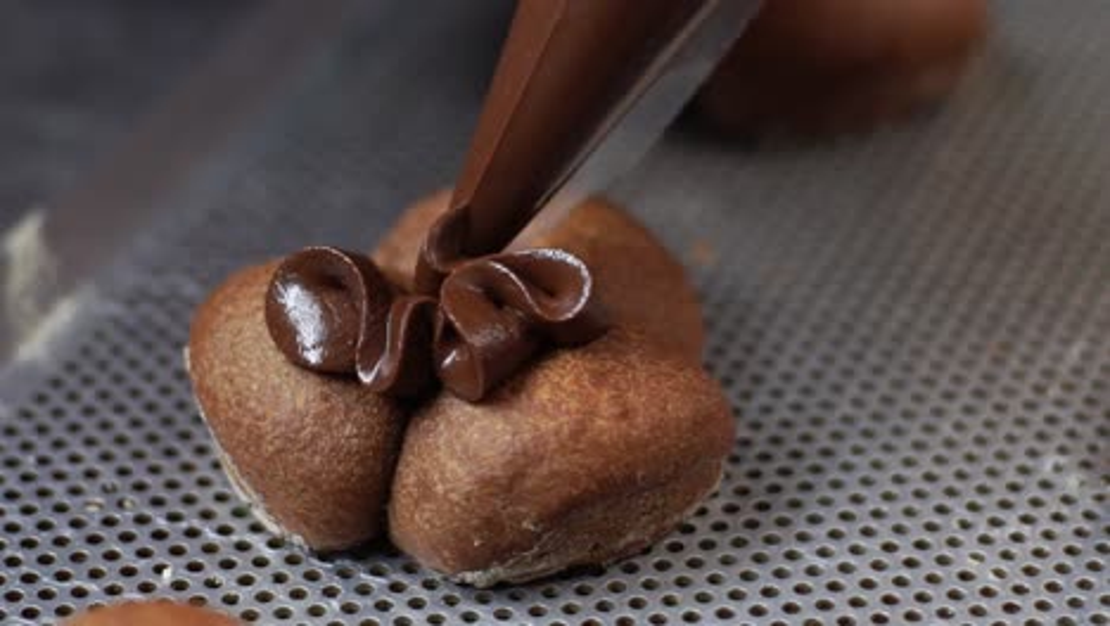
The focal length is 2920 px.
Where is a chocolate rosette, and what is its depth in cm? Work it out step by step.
Location: (425, 328)
Endpoints: (266, 323), (603, 316)
Size in pixels = sqrt((603 - 266)^2 + (323 - 316)^2) = 337 px
Real size: about 4.5 cm
Depth = focal length * real size / size in pixels = 2920 * 4.5 / 337 = 39.0 cm
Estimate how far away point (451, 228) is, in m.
0.398
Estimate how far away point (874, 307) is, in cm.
46.4
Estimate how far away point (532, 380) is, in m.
0.390
